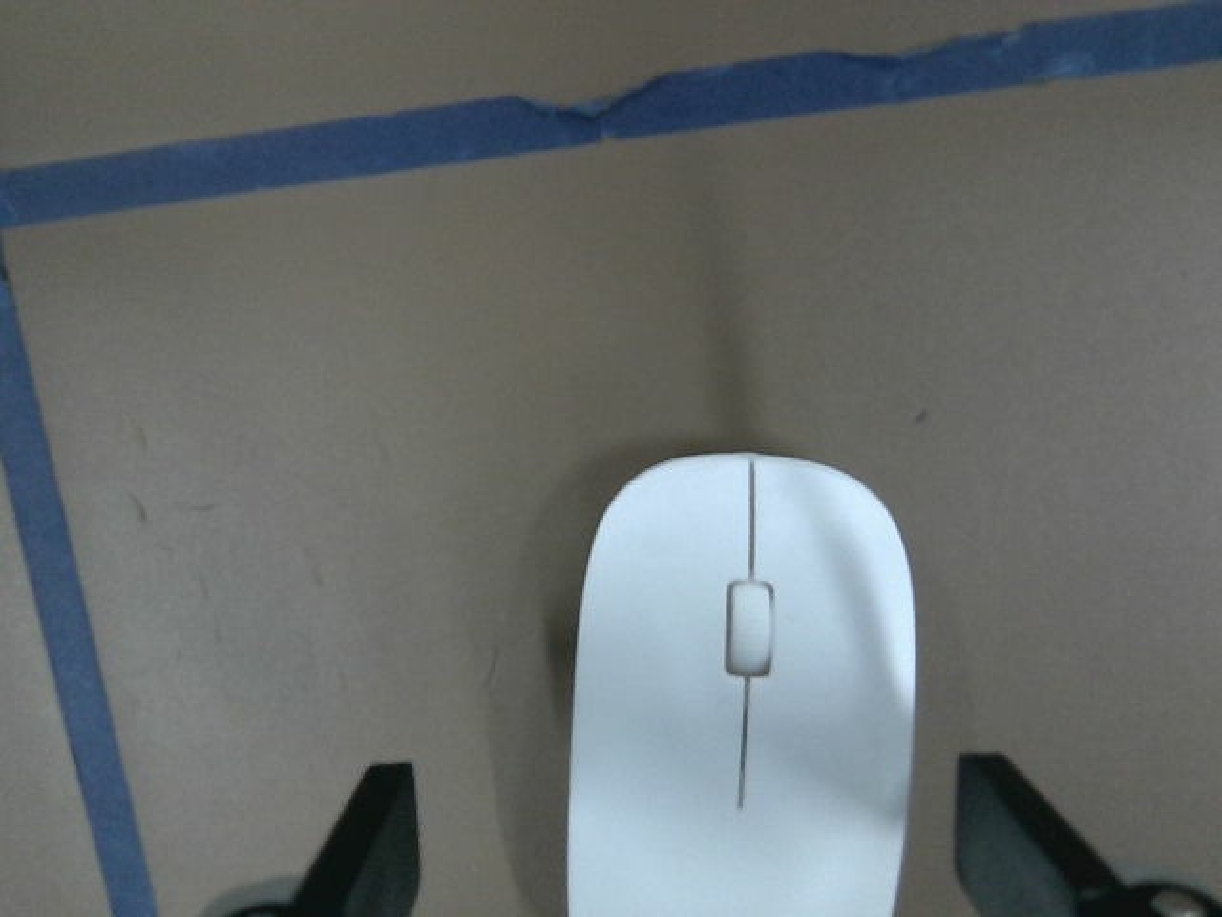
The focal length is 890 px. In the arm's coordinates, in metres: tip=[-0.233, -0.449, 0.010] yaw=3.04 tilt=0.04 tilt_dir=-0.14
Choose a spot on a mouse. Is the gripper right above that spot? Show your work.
Mouse: pixel (745, 709)
Spot straight below the gripper: (680, 778)
Error right in the picture ≈ 0.011 m
Error up in the picture ≈ 0.016 m
Picture right, in the arm's axes = (cos(yaw), sin(yaw)) = (cos(3.04), sin(3.04)) = (-0.995, 0.101)
Picture up, in the arm's axes = (-sin(yaw), cos(yaw)) = (-0.101, -0.995)
Move = error right · picture right + error up · picture up = 0.011 · (-0.995, 0.101) + 0.016 · (-0.101, -0.995) = (-0.013, -0.015) m
New position = tip + move = (-0.233, -0.449) + (-0.013, -0.015) = (-0.246, -0.464) m
Distance to move = √((-0.013)² + (-0.015)²) = 0.01985 m
Lined up (within 0.02 m)? 0.01985 < 0.02, so yes
